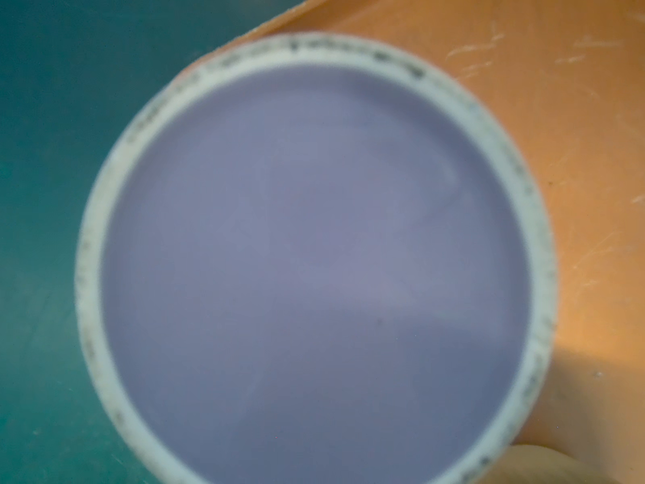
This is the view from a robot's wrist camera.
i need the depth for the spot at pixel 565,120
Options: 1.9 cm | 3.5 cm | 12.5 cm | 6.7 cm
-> 12.5 cm
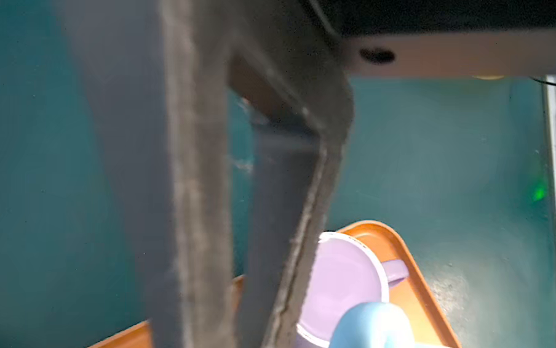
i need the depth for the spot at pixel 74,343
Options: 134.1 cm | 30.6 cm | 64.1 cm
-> 30.6 cm
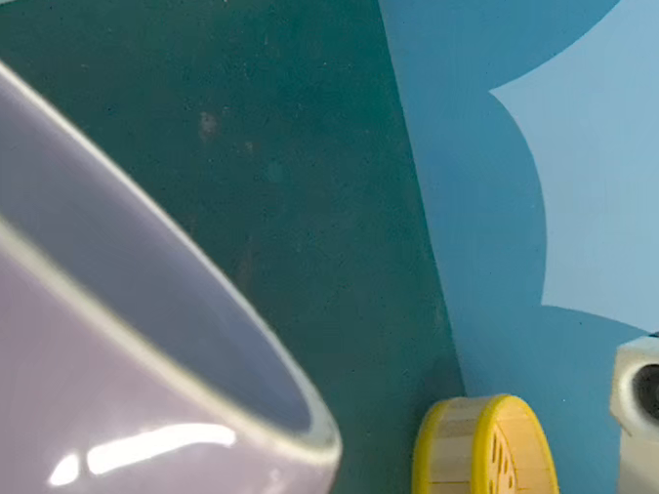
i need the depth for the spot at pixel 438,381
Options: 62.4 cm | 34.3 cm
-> 62.4 cm
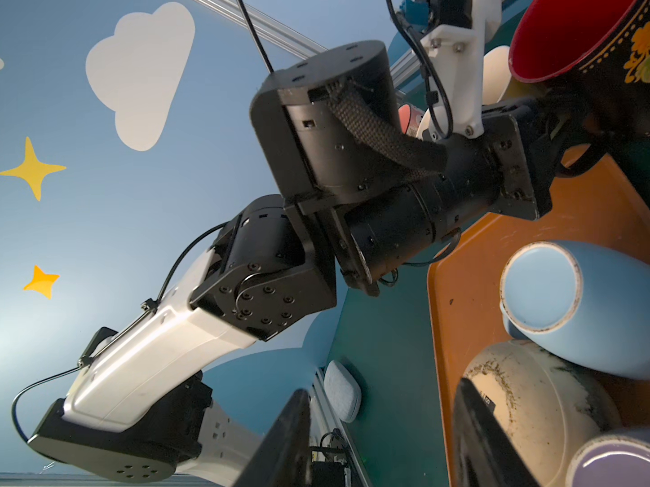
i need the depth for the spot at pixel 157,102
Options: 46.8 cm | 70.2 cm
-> 70.2 cm
